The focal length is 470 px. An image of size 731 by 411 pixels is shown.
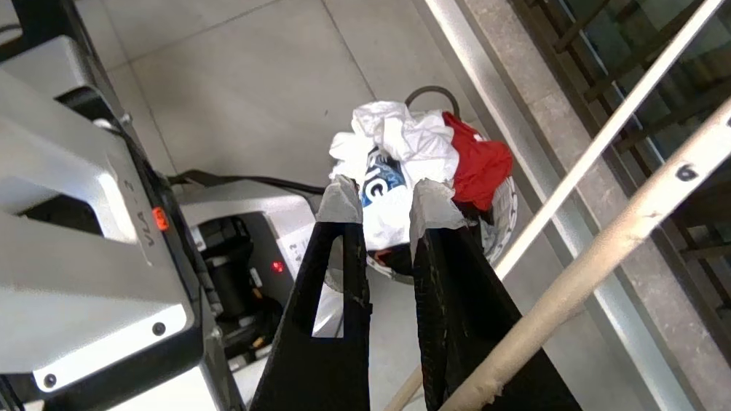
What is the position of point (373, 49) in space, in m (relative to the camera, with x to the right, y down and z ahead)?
(0.023, -0.463, 1.417)

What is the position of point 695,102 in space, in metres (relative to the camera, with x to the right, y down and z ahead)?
(0.559, -0.174, 0.821)

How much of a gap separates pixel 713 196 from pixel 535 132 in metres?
0.371

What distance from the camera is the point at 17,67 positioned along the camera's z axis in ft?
1.318

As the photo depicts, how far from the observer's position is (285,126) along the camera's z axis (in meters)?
1.352

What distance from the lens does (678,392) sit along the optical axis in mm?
1081

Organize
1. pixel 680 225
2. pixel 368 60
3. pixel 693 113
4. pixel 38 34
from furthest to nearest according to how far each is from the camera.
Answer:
1. pixel 368 60
2. pixel 680 225
3. pixel 693 113
4. pixel 38 34

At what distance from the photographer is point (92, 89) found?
40.5cm

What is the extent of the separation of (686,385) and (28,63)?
124.7cm

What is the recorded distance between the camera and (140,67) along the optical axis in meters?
1.365

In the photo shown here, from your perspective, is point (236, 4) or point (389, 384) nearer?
point (389, 384)

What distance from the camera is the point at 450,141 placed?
3.107 feet

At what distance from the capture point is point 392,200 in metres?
0.940

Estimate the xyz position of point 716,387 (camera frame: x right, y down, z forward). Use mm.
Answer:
(718, 373, 983)

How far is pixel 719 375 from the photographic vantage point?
38.82 inches

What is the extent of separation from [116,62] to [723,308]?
1.625 meters

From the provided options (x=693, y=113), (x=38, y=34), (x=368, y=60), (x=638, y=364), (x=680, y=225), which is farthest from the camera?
(x=368, y=60)

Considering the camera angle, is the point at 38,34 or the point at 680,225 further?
the point at 680,225

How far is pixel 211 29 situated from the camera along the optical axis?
55.21 inches

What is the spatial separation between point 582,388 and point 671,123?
0.715 meters

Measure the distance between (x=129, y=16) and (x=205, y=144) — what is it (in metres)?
0.477

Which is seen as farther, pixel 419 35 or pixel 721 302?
pixel 419 35

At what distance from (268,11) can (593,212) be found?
1064 mm
